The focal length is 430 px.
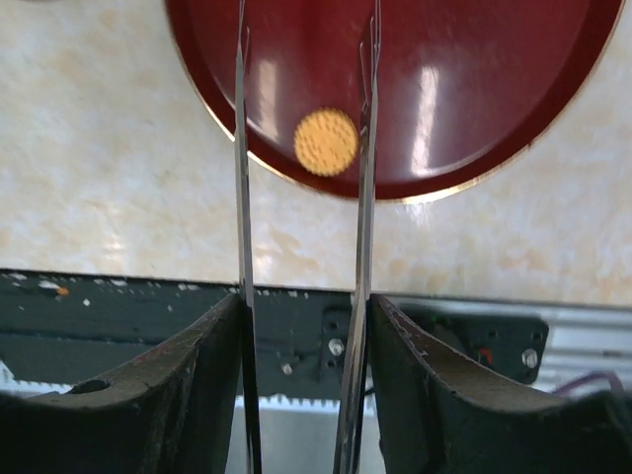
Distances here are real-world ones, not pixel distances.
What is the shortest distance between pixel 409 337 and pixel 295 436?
38.0 centimetres

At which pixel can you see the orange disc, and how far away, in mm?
[325,141], 322 mm

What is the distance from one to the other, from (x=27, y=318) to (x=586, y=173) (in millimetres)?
508

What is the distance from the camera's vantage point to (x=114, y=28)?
12.36 inches

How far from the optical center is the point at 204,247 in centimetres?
37.0

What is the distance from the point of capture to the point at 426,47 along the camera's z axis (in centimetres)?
30.8

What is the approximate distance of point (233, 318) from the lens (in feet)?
0.406

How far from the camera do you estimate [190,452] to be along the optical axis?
0.081 m

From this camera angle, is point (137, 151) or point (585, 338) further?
point (585, 338)

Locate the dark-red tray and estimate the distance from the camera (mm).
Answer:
[491, 99], 318 mm

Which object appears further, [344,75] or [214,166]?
[214,166]

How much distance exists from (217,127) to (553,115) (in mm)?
248

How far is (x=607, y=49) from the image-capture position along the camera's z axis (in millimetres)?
306

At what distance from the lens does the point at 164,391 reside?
6.8cm

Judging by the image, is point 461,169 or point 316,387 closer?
point 461,169

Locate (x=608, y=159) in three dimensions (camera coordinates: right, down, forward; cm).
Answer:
(23.1, -6.1, 33.3)

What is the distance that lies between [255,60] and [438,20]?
13.5 centimetres

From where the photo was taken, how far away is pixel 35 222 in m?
0.369

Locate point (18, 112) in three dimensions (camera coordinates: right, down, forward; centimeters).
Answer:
(-23.7, -9.9, 33.7)
